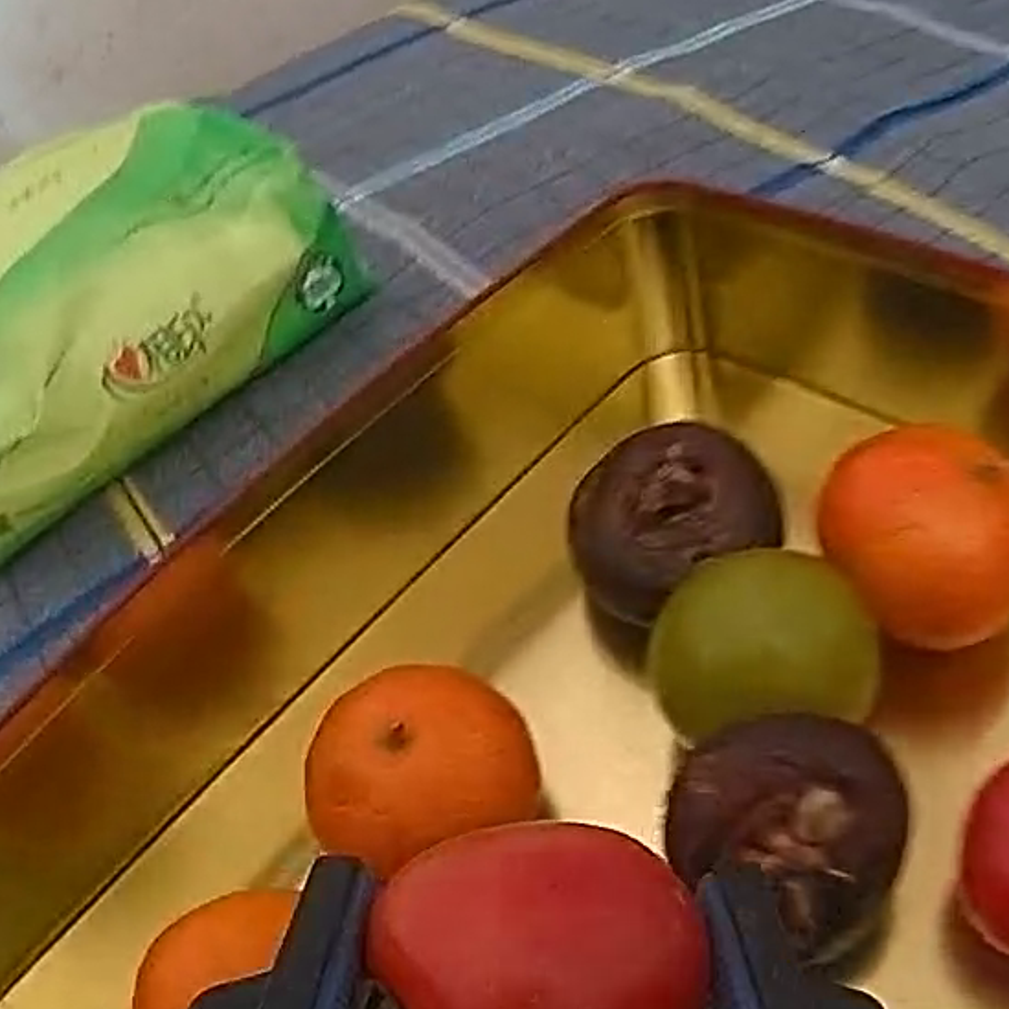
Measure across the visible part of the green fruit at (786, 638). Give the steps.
True size ≈ 3.7 cm
Edges: (644, 657), (875, 627)
Size in pixels = sqrt((875 - 644)^2 + (657 - 627)^2) = 233 px
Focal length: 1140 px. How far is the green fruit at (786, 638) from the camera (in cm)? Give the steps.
Depth = focal length * true size / size in pixels = 1140 * 3.7 / 233 = 18.1 cm
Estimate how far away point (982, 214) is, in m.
0.283
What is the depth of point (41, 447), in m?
0.252
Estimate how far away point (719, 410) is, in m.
0.250
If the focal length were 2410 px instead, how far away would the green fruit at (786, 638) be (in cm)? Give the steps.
Depth = focal length * true size / size in pixels = 2410 * 3.7 / 233 = 38.3 cm
